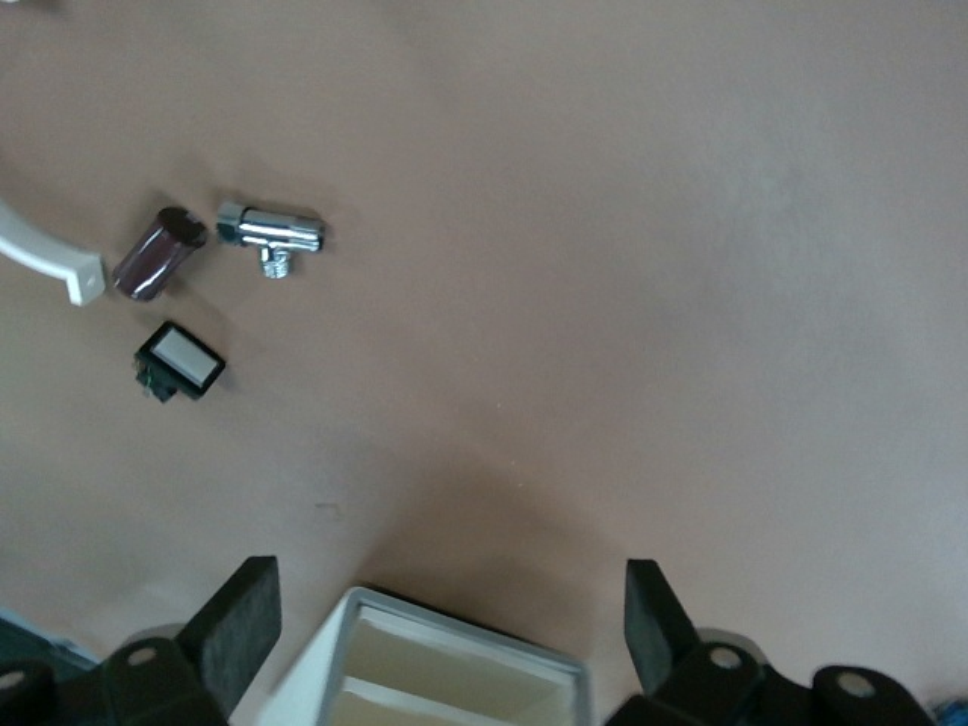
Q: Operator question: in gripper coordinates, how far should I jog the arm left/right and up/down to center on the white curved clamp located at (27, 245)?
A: Left by 275 millimeters; up by 121 millimeters
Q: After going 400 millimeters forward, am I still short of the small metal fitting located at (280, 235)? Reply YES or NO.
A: NO
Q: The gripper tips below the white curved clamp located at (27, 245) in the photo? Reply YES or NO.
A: YES
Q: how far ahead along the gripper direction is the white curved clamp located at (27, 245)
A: Roughly 206 millimeters
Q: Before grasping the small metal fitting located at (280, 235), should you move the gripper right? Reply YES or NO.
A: NO
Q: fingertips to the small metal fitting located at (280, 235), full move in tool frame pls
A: Left by 109 millimeters; up by 124 millimeters; forward by 182 millimeters
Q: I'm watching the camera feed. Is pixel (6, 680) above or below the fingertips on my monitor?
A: Below
